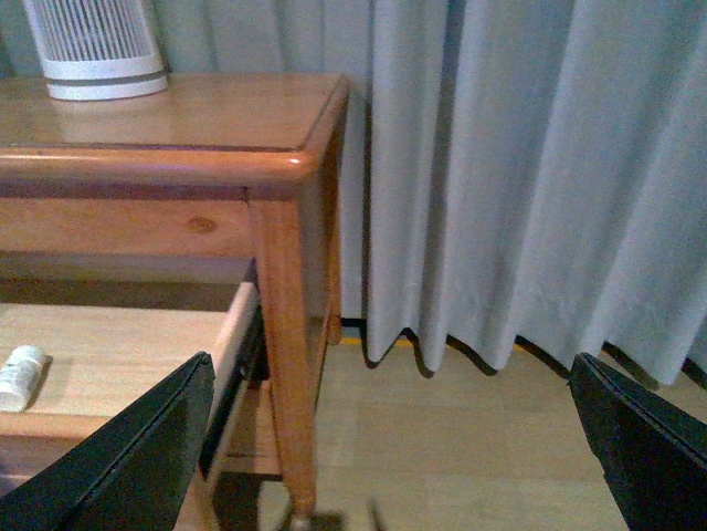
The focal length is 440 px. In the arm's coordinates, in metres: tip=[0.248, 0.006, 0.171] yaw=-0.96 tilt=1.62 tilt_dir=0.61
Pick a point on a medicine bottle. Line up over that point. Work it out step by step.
Medicine bottle: pixel (20, 377)
Where the gripper would land: below the image
Gap right in the image ≈ -0.273 m
Gap up in the image ≈ 0.182 m
Image right, in the arm's axes = (cos(yaw), sin(yaw)) = (cos(-0.96), sin(-0.96)) = (0.574, -0.819)
Image up, in the arm's axes = (-sin(yaw), cos(yaw)) = (0.819, 0.574)
Move = gap right · image right + gap up · image up = -0.273 · (0.574, -0.819) + 0.182 · (0.819, 0.574) = (-0.008, 0.328) m
Goal = tip + move = (0.248, 0.006) + (-0.008, 0.328) = (0.240, 0.334) m
Length of the move = √((-0.008)² + 0.328²) = 0.328 m
Lined up before moving (within 0.02 m)? 0.328 ≥ 0.02, so no
